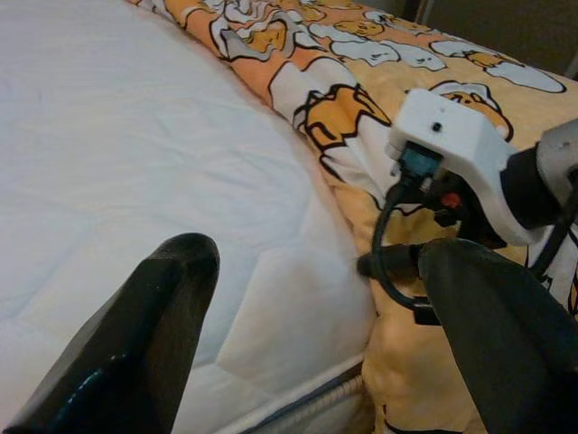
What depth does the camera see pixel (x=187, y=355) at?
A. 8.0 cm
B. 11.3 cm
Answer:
A. 8.0 cm
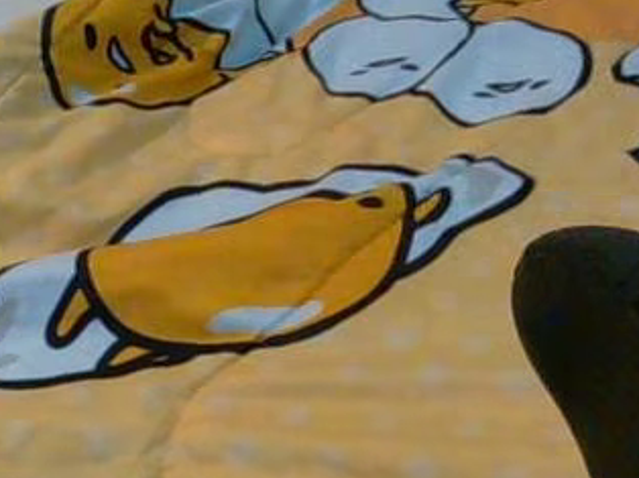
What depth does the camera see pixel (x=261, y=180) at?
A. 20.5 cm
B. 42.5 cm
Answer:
B. 42.5 cm
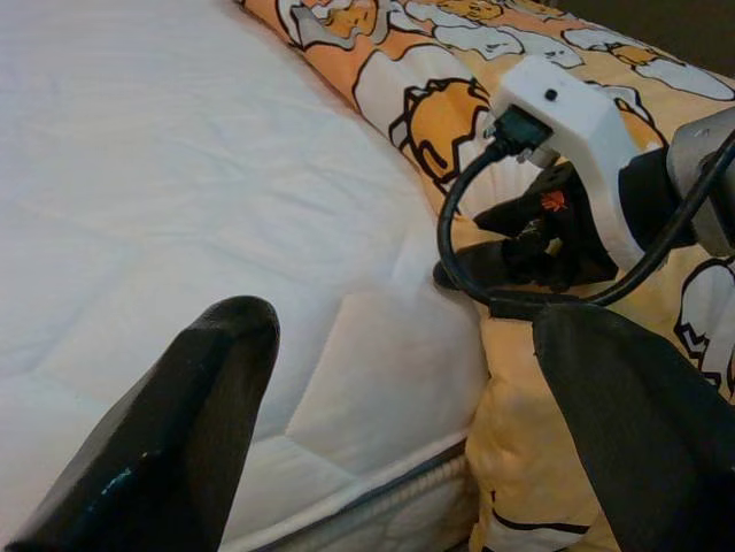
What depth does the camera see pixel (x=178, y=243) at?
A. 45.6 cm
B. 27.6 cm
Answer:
B. 27.6 cm
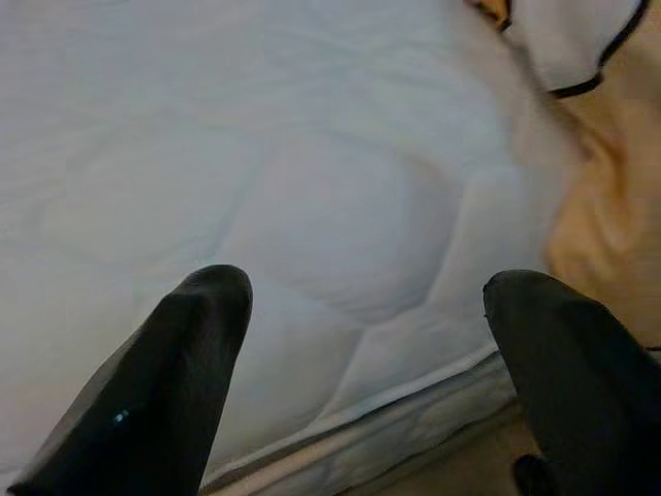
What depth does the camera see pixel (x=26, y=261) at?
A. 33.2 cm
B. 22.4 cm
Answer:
B. 22.4 cm
